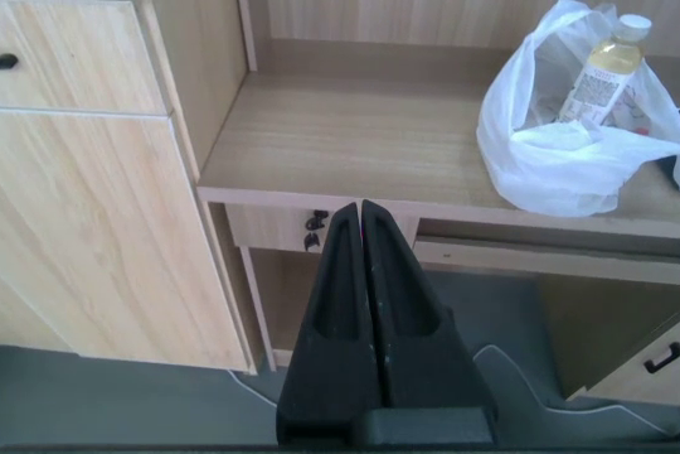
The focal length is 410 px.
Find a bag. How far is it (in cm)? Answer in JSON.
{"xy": [561, 164], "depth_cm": 44.7}
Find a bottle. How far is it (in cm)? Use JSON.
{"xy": [616, 56], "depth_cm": 49.8}
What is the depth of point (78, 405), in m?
0.95
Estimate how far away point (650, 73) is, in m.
0.53
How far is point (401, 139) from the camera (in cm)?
58.5
